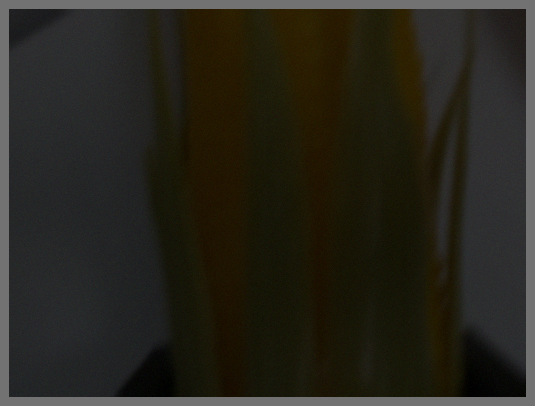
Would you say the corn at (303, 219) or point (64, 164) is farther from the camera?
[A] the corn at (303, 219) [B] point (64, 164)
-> B
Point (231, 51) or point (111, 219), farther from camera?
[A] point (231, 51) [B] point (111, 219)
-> B
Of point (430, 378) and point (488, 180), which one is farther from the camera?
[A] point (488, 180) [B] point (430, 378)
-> A
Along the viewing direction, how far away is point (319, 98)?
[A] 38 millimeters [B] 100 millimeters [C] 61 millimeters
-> B
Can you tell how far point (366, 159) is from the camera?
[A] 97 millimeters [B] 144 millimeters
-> A
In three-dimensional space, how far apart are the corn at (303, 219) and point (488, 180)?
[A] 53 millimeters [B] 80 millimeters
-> A
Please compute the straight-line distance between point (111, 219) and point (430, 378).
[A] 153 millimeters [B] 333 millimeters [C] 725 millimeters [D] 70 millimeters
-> D
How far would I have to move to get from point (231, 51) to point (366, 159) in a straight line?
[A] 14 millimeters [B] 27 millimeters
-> B
